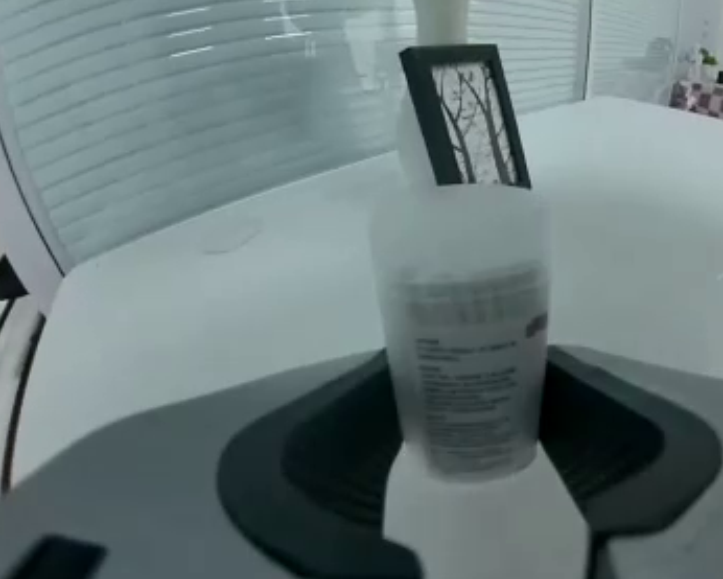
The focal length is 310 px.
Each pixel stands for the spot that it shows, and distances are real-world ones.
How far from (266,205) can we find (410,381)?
12.71 inches

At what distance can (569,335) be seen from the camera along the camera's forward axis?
0.16 meters

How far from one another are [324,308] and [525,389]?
16.5 centimetres

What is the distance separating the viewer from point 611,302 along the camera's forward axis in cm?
16.4

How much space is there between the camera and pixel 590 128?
411 millimetres

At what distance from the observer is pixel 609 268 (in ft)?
0.60

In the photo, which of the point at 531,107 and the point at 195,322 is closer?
the point at 195,322

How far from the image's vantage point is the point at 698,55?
2.653 feet

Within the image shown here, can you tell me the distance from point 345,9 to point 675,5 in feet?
5.65

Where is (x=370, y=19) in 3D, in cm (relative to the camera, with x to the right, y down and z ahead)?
(-1.3, -35.3, 33.4)

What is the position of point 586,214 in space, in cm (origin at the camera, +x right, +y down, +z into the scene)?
(20.4, -6.2, 23.6)

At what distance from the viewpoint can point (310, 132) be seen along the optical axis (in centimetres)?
39.6

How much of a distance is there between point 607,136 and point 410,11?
384mm

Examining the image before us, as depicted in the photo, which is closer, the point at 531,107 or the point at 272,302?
the point at 272,302

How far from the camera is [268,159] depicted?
39.3 centimetres

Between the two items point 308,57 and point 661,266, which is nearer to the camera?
point 661,266

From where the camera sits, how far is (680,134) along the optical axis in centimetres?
33.5

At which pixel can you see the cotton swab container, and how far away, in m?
(467,320), 0.065 m
